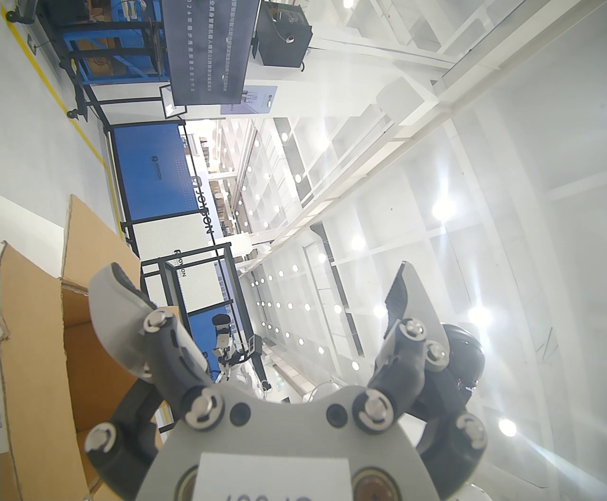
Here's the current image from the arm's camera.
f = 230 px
Could you estimate how far the point at (51, 243) is from the camera, in meters? Tell me briefly.
Answer:
0.49 meters or so.
What distance separates the point at (151, 54) from the camera, in meters? Tell me briefly.
Answer:
2.02 meters or so.
what depth is the point at (358, 281) at
Report lengths in meters. Tell me briefly.
Answer:
Approximately 4.65 meters.
Depth estimate for the point at (349, 403), please. Report lengths in meters. Tell me briefly.
Answer:
0.06 meters.
Work out how far the point at (84, 228) is from the camera's viewpoint. Report lengths in meters. Answer in a sentence.
Answer:
Its depth is about 0.30 meters.
Estimate depth: the point at (68, 43). Report lengths in meters. Answer in a sentence.
Answer:
The point at (68, 43) sits about 1.74 meters away.
Depth of the point at (213, 302) from the viewer, in meters? Tell me briefly.
Answer:
Depth: 3.18 meters.
